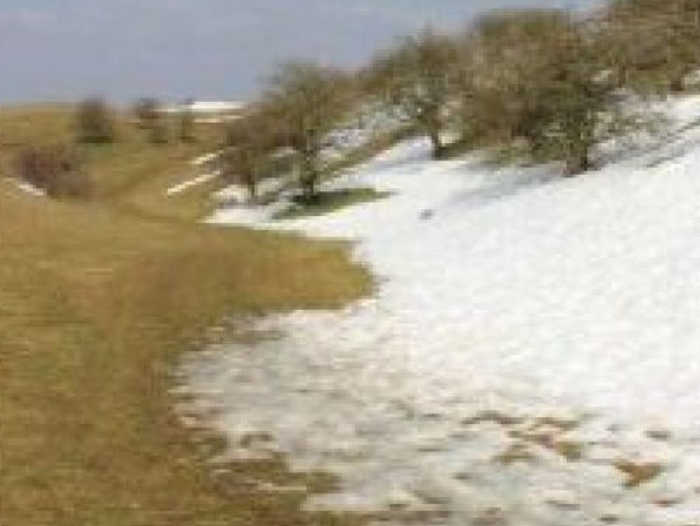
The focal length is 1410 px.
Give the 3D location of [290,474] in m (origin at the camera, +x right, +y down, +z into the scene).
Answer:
(-0.57, 2.03, 13.73)

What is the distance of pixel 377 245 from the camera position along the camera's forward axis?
36.9 meters

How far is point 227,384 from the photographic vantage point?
60.5ft

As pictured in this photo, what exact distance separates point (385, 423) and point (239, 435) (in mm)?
1674

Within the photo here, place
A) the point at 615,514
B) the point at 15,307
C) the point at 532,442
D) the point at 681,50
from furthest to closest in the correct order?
1. the point at 681,50
2. the point at 15,307
3. the point at 532,442
4. the point at 615,514

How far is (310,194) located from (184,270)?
157 ft

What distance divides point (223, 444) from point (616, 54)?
32.8m

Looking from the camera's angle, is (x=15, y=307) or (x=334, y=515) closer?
(x=334, y=515)

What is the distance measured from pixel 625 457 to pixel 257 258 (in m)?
21.8

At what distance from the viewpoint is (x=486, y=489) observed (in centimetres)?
1296

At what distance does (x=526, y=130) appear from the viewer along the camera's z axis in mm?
49083

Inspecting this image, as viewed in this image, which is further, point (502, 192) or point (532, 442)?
point (502, 192)

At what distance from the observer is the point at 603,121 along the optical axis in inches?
1820

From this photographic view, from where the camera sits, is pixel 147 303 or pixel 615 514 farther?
pixel 147 303

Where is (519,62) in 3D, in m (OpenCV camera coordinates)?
(6.45, -7.63, 53.59)

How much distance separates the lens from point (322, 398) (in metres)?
17.5

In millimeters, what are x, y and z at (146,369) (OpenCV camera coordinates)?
(-2801, 1462, 19471)

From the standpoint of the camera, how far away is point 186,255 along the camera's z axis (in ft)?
116

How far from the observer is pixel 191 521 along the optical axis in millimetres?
12093

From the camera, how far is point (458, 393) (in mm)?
17385

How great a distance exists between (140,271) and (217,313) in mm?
6911

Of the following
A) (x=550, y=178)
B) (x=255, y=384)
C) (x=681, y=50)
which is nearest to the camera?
(x=255, y=384)

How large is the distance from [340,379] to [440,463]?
15.8 ft
